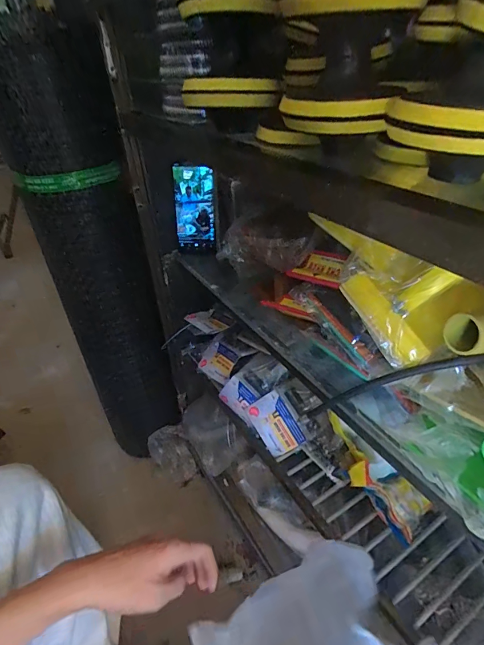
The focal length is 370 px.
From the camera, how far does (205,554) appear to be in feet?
1.383

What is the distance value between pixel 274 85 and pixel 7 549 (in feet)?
1.791

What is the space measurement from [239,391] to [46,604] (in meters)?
0.403

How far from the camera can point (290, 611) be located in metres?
0.364

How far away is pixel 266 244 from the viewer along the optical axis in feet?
1.574

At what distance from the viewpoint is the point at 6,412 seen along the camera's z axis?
141.8 centimetres

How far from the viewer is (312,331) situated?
488mm

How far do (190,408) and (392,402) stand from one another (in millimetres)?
641

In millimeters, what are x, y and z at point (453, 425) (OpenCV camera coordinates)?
(181, 88, 319)

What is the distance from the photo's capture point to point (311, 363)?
1.495ft

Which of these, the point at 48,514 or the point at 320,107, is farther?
the point at 48,514

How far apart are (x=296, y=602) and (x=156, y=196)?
2.047ft

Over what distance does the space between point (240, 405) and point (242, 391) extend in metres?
0.027

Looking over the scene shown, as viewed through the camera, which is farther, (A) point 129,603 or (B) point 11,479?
(B) point 11,479

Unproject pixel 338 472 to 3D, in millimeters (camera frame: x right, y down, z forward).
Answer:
(147, 229, 567)

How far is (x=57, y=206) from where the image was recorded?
28.14 inches

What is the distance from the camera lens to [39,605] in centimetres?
33.5

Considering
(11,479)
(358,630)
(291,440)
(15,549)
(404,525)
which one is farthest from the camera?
(291,440)

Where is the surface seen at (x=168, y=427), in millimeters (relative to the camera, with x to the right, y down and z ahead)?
(-213, 306, 1083)

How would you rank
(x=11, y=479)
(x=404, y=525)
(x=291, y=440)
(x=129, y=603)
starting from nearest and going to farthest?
1. (x=129, y=603)
2. (x=11, y=479)
3. (x=404, y=525)
4. (x=291, y=440)

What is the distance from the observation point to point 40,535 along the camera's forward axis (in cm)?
43.5

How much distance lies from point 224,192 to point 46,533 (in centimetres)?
55.3

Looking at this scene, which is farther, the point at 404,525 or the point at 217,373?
the point at 217,373
